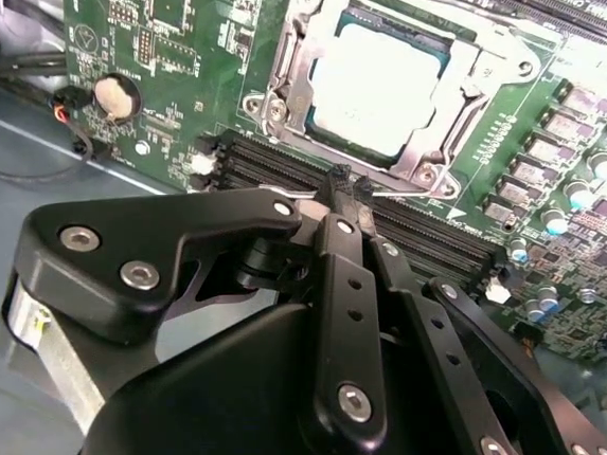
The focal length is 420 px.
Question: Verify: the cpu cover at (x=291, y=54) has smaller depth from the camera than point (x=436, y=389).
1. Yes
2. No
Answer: 2

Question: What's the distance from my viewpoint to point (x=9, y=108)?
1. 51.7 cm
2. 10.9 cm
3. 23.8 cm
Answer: 3

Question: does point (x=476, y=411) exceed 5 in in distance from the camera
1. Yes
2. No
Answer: 2

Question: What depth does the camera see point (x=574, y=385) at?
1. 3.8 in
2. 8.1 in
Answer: 2

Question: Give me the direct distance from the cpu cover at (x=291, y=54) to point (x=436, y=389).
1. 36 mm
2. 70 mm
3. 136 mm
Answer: 3

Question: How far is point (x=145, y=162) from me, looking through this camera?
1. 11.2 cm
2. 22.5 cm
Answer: 2

